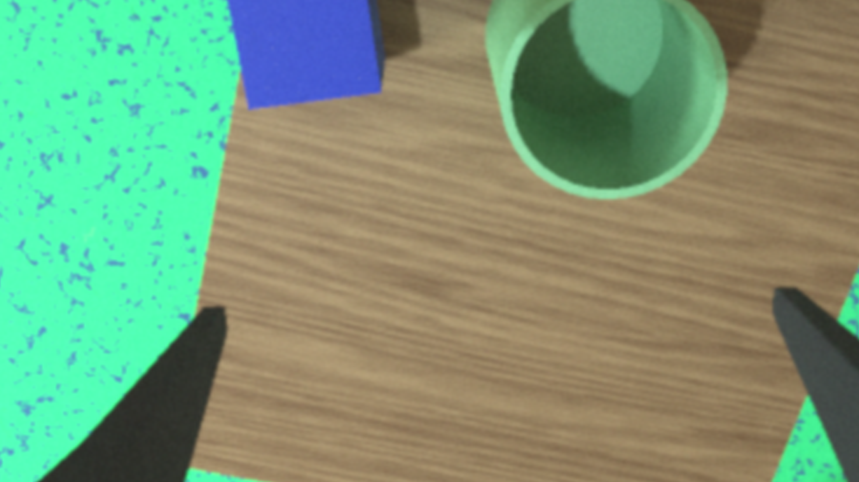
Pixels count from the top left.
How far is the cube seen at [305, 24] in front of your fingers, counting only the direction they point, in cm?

18.3 centimeters

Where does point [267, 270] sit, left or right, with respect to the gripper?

left

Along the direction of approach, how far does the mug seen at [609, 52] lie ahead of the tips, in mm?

225 millimeters

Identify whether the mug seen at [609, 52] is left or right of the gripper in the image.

right

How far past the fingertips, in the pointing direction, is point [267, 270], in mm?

225 millimeters

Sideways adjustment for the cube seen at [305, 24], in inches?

left 2.1 inches

